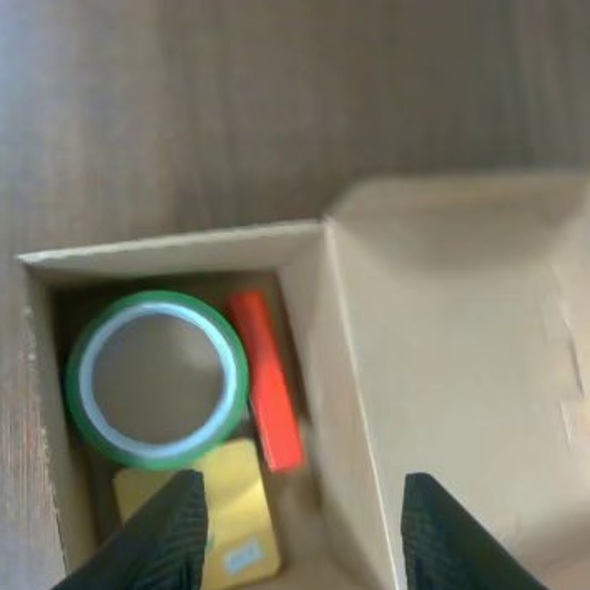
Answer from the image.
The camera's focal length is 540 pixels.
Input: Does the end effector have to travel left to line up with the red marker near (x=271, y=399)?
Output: Yes
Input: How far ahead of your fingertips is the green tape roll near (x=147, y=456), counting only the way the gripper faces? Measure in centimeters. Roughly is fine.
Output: 14
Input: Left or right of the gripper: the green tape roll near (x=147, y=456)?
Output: left
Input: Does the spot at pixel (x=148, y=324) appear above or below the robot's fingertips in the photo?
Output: Above
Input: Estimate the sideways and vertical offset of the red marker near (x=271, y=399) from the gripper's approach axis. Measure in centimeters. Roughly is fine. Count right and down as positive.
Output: [-2, 10]
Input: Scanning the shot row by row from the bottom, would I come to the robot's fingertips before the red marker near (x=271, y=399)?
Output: Yes
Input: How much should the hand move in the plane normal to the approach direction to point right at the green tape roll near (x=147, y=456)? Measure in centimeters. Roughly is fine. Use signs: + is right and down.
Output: [-8, 11]
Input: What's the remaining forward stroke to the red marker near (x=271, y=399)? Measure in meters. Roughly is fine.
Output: 0.18
